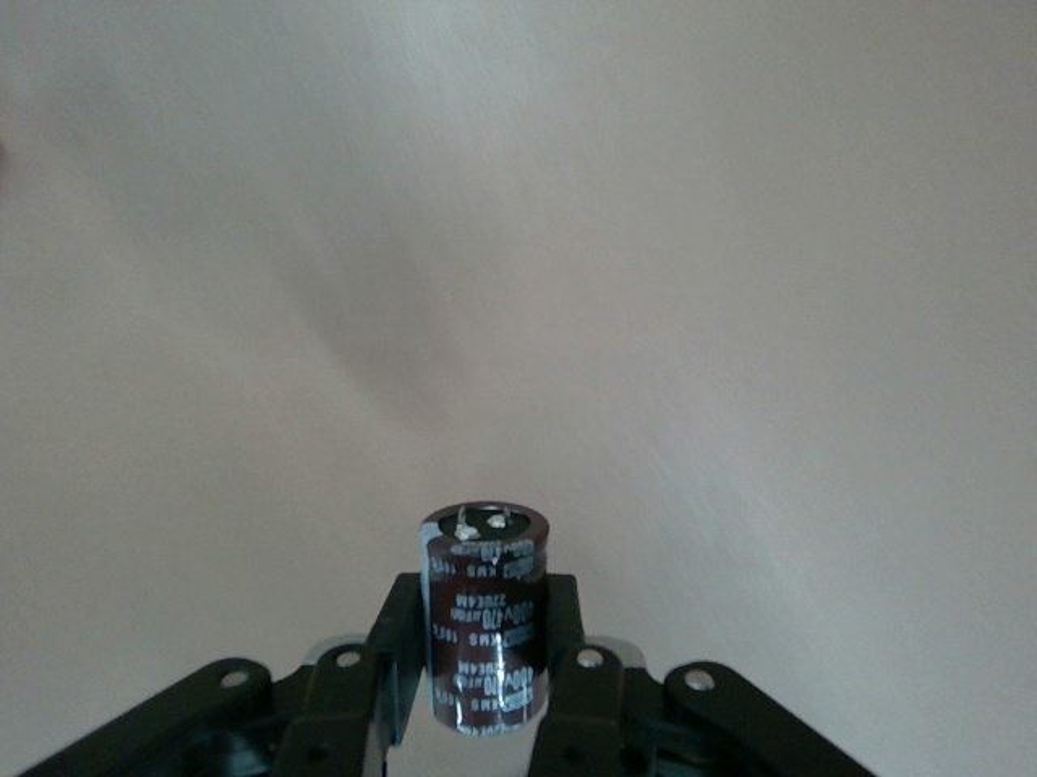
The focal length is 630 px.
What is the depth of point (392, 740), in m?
0.126
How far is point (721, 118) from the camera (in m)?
0.236
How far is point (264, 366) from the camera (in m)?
0.256
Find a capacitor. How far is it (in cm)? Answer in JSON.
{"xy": [485, 620], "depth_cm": 13.7}
